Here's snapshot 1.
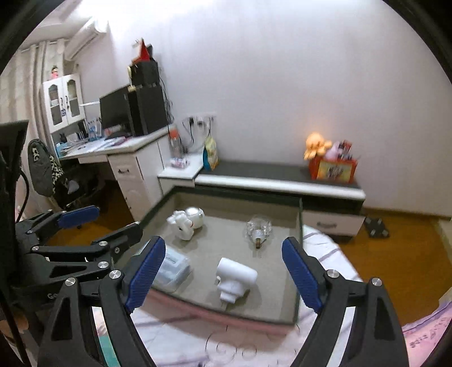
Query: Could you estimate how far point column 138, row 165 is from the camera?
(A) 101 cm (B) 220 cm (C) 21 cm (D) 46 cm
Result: (A) 101 cm
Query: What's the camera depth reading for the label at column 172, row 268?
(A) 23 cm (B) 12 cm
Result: (A) 23 cm
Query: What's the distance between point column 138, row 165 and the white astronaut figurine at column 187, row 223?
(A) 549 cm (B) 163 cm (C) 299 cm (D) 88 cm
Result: (D) 88 cm
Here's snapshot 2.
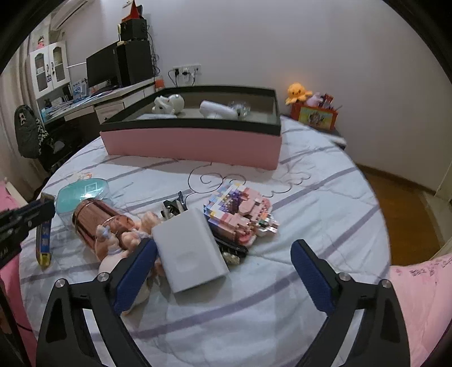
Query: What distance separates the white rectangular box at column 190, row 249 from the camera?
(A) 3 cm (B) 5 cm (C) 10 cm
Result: (C) 10 cm
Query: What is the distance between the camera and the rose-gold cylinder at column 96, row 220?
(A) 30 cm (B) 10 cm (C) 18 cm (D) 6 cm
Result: (B) 10 cm
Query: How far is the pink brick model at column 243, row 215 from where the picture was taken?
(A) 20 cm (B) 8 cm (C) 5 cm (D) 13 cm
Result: (D) 13 cm
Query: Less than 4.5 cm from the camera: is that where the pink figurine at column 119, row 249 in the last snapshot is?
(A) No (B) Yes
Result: (A) No
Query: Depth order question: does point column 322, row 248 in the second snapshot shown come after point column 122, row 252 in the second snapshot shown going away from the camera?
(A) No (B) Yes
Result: (B) Yes
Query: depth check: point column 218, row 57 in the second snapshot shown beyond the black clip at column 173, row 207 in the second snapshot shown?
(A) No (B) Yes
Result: (B) Yes
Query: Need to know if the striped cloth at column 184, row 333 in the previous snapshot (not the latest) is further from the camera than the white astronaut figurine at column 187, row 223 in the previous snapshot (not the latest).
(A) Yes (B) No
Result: (B) No
